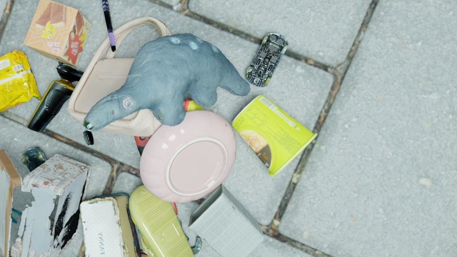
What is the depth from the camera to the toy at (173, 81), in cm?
66.6
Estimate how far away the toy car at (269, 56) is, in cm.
77.5
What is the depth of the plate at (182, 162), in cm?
73.8
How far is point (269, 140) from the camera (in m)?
0.69
